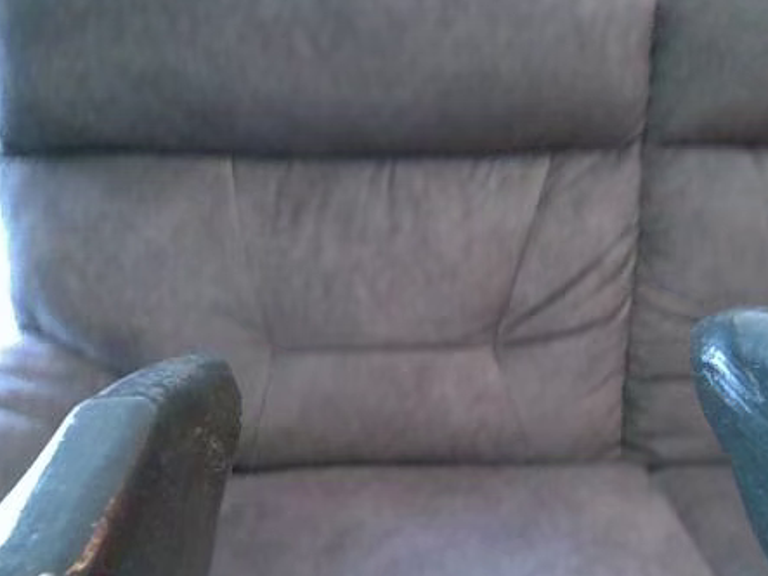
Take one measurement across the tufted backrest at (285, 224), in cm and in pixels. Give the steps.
Real size ≈ 63.9 cm
Endpoints: (2, 224), (637, 224)
Apparent size = 637 - 2 = 635 px
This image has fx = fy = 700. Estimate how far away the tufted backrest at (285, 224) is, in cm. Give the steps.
Depth = focal length × real size / apparent size = 700 × 63.9 / 635 = 70.4 cm
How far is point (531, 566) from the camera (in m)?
0.554
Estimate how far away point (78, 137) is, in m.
0.680
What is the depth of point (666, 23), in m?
0.643
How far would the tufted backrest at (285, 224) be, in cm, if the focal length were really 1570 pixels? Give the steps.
Depth = focal length × real size / apparent size = 1570 × 63.9 / 635 = 158.0 cm
